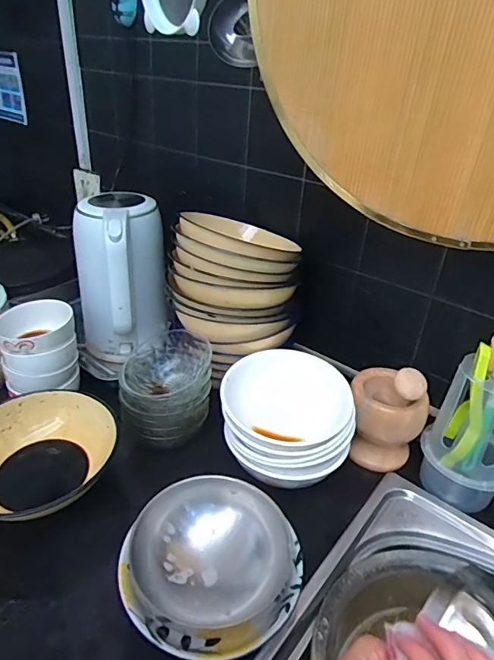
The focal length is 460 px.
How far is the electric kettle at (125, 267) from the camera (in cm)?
76.5
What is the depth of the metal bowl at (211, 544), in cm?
46.7
